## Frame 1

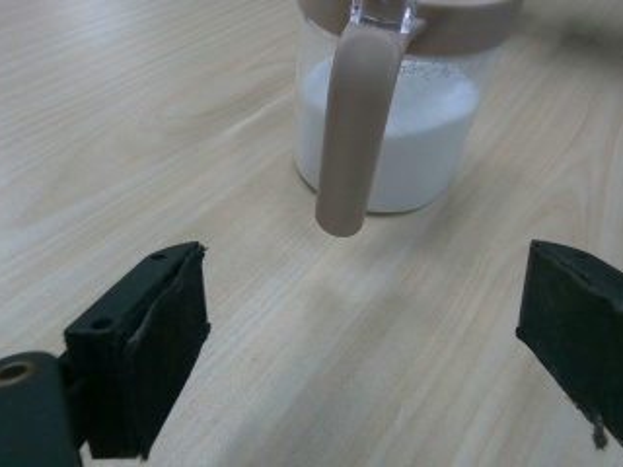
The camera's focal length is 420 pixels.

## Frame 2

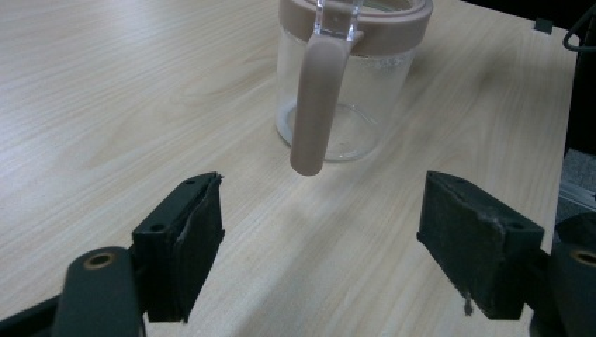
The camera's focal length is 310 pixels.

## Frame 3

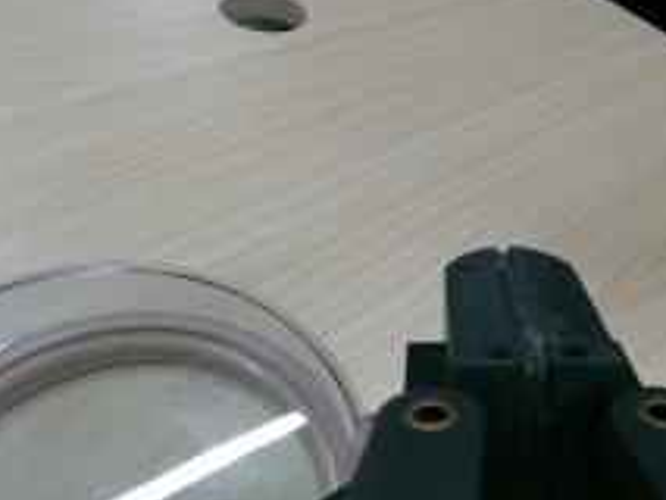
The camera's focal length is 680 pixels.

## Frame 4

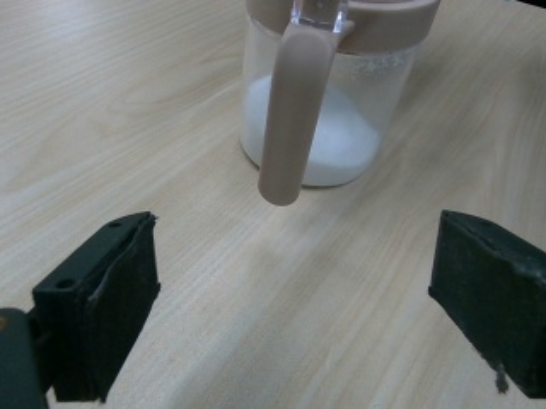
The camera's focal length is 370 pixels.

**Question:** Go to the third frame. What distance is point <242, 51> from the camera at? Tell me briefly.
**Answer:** About 36.8 cm from the camera.

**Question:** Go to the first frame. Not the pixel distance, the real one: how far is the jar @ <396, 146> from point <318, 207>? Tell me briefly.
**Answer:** approx 4.0 cm

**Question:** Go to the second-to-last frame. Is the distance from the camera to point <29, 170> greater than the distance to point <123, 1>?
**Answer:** No.

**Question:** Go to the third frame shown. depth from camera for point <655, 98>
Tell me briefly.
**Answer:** 38.8 cm or so.

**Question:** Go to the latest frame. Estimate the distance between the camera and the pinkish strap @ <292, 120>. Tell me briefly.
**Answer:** 12.7 cm from the camera.

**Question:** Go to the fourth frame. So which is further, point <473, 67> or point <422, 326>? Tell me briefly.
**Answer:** That would be point <473, 67>.

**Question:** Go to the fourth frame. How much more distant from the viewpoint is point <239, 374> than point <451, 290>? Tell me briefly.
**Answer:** Something like 4.2 cm.

